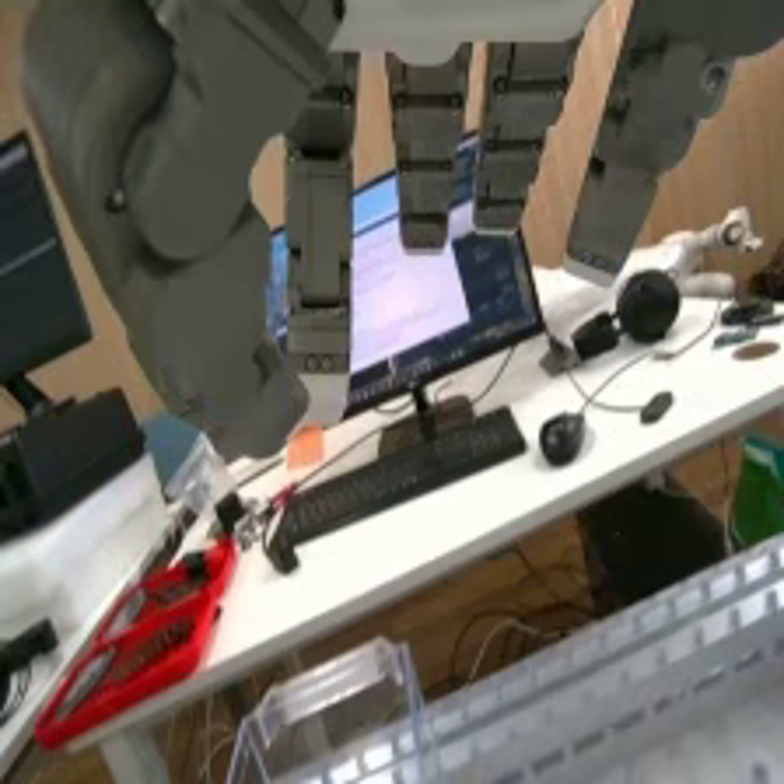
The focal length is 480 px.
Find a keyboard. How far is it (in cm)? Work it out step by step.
Position in the image: (491, 439)
Endpoints: (279, 527), (515, 429)
Size in the image = √((515 − 279)² + (527 − 429)²) = 256 px
Physical size ≈ 42.7 cm
Depth = focal length × physical size ÷ size in the image = 480 × 42.7 ÷ 256 = 80.1 cm
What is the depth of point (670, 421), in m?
0.67
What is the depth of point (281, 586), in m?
0.70
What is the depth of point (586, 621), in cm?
148.5
